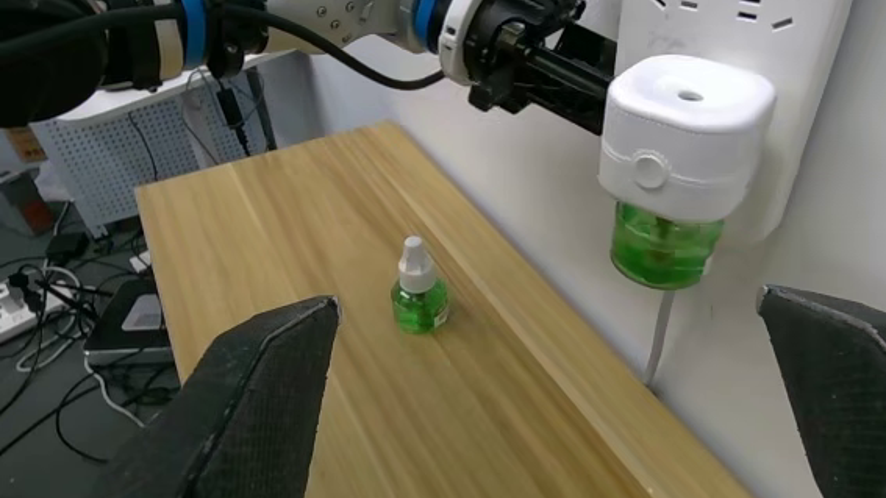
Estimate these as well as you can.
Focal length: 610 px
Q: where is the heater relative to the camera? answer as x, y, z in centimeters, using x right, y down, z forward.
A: 6.7, -4.1, 21.5
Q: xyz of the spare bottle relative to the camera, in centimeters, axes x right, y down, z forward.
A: -5.9, 3.4, 44.6
